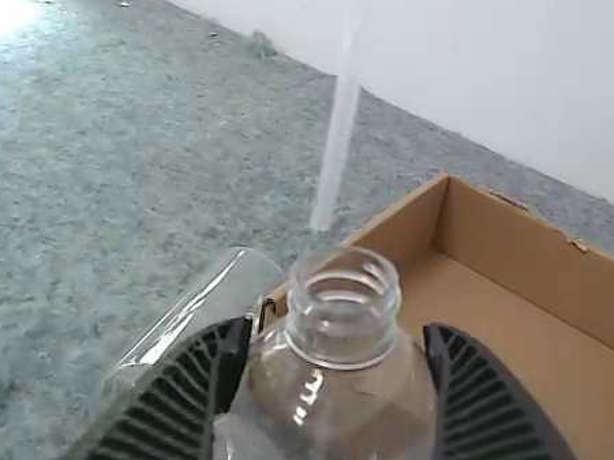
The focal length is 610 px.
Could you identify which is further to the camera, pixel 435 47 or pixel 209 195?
pixel 435 47

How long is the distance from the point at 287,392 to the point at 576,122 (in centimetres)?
42.3

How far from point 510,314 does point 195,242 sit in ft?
0.61

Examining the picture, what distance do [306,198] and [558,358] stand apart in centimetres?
18.4

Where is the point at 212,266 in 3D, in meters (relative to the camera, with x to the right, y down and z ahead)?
(-0.052, 0.020, 0.345)

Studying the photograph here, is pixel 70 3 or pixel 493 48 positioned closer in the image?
pixel 493 48

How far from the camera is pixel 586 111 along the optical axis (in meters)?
0.45

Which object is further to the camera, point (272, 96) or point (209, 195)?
point (272, 96)

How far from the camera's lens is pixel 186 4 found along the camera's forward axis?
67.4 centimetres

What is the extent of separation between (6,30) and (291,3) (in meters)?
0.25

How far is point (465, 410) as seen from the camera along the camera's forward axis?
9.9 cm

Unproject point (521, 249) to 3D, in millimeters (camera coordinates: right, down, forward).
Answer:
(122, 11, 342)

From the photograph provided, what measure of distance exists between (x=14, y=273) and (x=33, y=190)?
74 millimetres

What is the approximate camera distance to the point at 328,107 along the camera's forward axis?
529 millimetres

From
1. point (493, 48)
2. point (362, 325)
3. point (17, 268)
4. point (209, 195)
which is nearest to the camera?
point (362, 325)

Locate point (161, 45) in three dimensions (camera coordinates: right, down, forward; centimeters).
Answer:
(-13.5, -17.3, 58.3)

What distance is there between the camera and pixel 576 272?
1.073 feet

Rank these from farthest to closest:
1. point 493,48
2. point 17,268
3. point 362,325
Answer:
point 493,48
point 17,268
point 362,325

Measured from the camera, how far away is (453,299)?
0.35 meters

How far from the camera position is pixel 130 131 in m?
0.45

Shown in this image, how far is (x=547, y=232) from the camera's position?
328 millimetres

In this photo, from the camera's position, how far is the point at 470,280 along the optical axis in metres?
0.36
